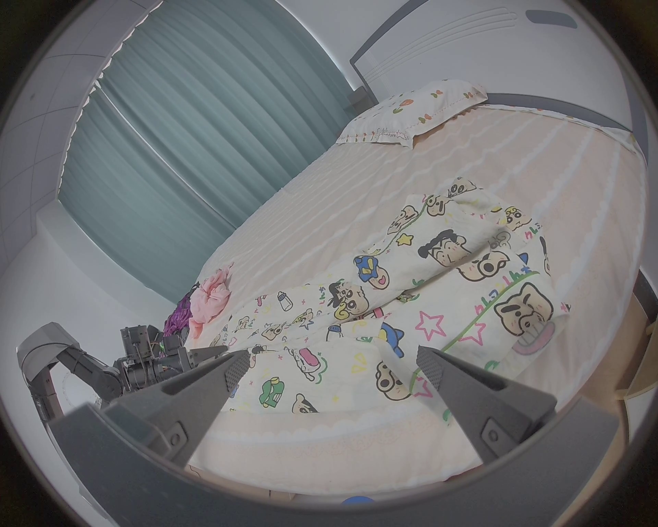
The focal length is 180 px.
Relative to the camera, the surface at (389, 185) sits at a depth of 35 centimetres.
The distance separating the surface at (470, 287) and the surface at (389, 185) is roughly 30 centimetres.
The image puts the surface at (430, 284) at a depth of 17 centimetres.
The camera sees the surface at (206, 169) at a depth of 126 centimetres.
